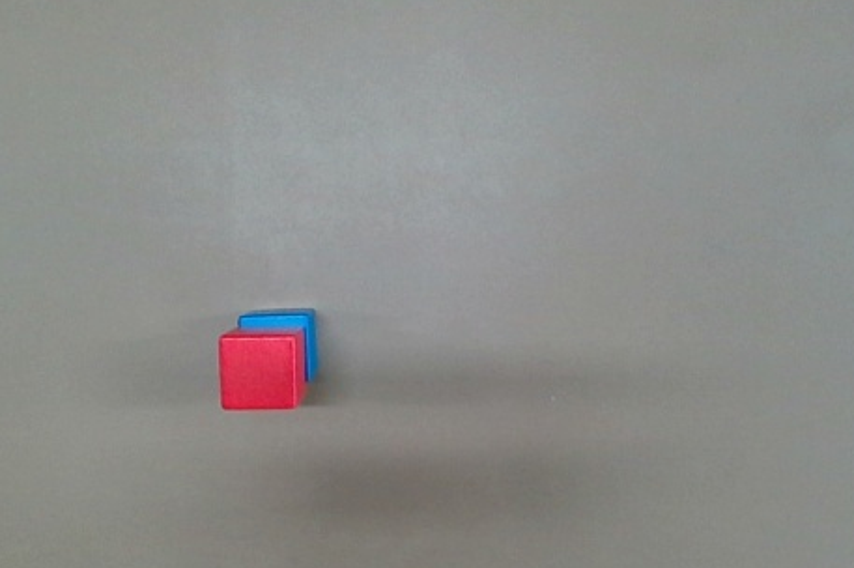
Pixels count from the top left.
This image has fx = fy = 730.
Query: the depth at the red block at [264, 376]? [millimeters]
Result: Roughly 460 millimeters.
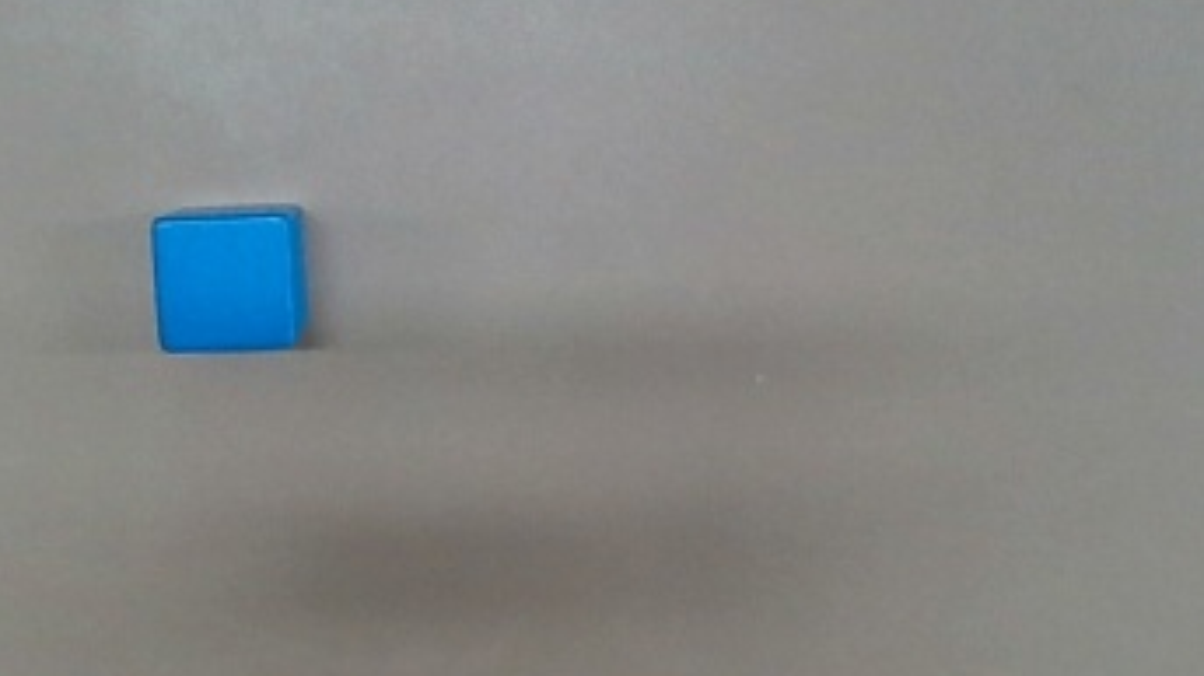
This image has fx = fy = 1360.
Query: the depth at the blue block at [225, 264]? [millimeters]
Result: Roughly 489 millimeters.
